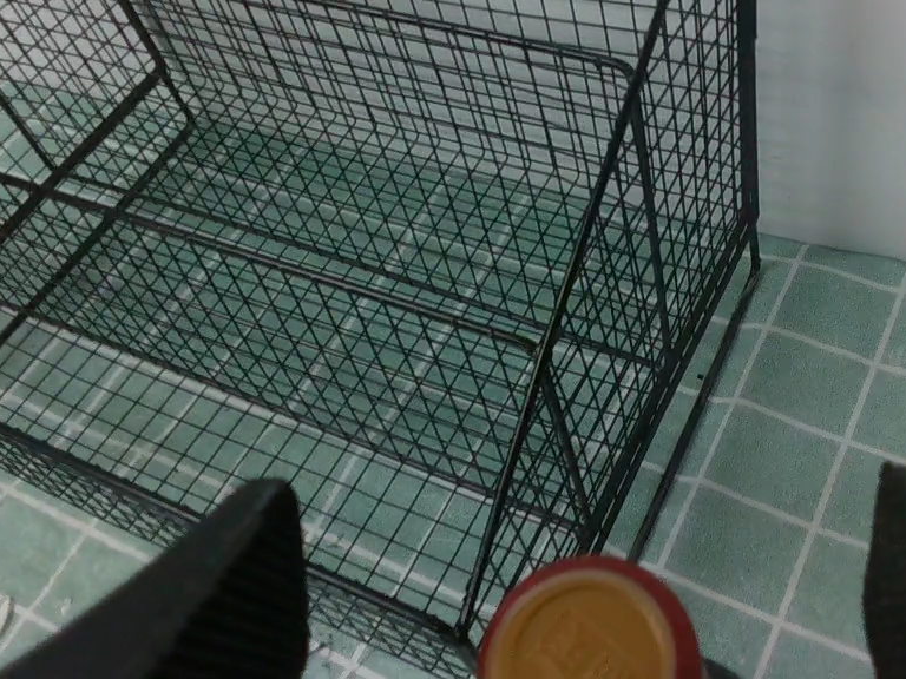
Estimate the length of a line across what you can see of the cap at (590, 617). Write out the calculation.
Actual size: about 3.0 cm
Opposite edges: (493, 617), (688, 617)
Size in pixels = 688 - 493 = 195 px
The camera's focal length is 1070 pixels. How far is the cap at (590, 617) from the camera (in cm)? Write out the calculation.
Distance = focal length * actual size / size in pixels = 1070 * 3.0 / 195 = 16.5 cm
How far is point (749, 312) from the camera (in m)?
0.491
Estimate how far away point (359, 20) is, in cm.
50.8
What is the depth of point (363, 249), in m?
0.553
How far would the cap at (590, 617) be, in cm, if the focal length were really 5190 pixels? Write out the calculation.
Distance = focal length * actual size / size in pixels = 5190 * 3.0 / 195 = 79.8 cm
